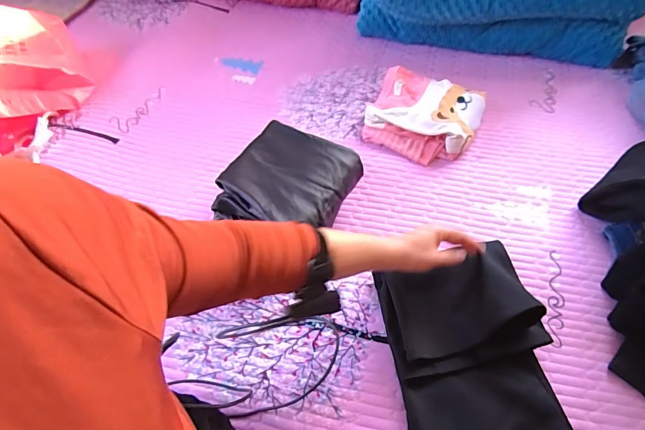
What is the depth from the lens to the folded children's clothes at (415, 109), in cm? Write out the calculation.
Edges: (368, 103), (470, 142)
Physical span across the view ~ 23.5 cm
Span in the image = sqrt((470 - 368)**2 + (142 - 103)**2) = 109 px
Focal length ~ 390 px
Distance from the camera = focal length * physical span / span in the image = 390 * 23.5 / 109 = 84.1 cm
